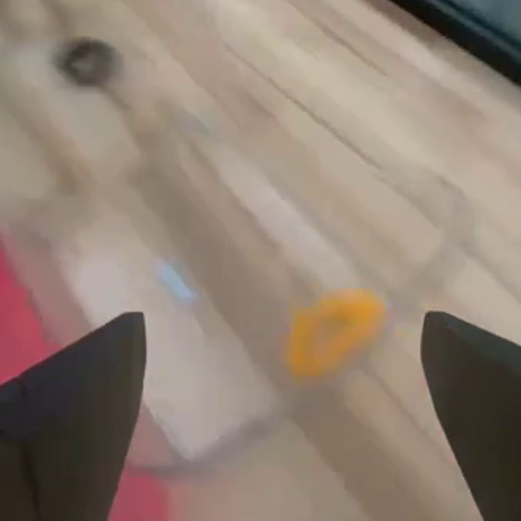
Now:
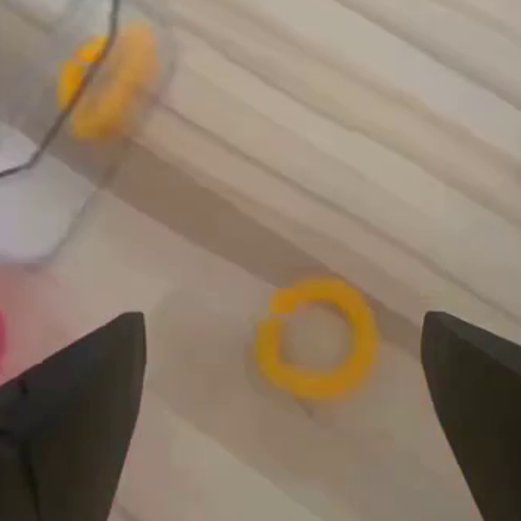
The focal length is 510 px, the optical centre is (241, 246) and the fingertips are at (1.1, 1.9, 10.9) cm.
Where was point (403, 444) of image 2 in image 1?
out of view
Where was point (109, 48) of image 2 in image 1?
[341, 311]
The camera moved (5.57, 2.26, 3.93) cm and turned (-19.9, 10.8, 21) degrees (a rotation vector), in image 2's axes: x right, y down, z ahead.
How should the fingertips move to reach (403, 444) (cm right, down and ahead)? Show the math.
Match in image 1: out of view, so can't triangulate
Depth ≈ 22.7 cm
Right of the camera = (x - centre x) × depth / focal length = (403 - 241) × 22.7 / 510 = 7.2 cm
Down from the camera = (y - centre y) × depth / focal length = (444 - 246) × 22.7 / 510 = 8.8 cm
Offset = (right, down, depth) - fingertips = (7.2, 8.8, 22.7) - (1.1, 1.9, 10.9) = (6.1, 6.9, 11.8) cm
Between the fingers? no
